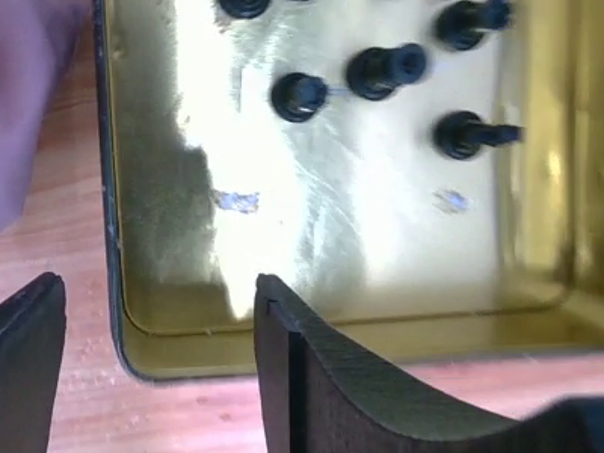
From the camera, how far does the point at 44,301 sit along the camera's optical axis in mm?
115

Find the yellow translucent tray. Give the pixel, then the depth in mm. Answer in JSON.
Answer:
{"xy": [595, 224], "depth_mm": 249}

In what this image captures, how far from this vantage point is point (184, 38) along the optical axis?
0.223 meters

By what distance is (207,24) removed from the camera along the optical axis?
0.224m

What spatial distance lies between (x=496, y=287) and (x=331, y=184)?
0.075 meters

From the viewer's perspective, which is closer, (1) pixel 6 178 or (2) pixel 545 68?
(1) pixel 6 178

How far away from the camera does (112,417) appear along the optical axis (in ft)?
0.781

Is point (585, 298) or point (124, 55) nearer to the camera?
point (124, 55)

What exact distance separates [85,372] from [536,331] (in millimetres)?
164

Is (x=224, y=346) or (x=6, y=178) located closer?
(x=6, y=178)

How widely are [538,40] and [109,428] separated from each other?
213 millimetres

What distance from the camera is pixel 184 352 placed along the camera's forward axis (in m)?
0.215

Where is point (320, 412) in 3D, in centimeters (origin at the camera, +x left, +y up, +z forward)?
(-0.2, -2.2, 8.0)

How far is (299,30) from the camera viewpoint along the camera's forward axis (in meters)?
0.232

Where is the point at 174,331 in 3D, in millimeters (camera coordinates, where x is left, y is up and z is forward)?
(47, -39, 236)

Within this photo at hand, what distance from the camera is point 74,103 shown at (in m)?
0.219

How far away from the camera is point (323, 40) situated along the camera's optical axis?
23.4cm

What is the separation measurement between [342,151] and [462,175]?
4.6 cm
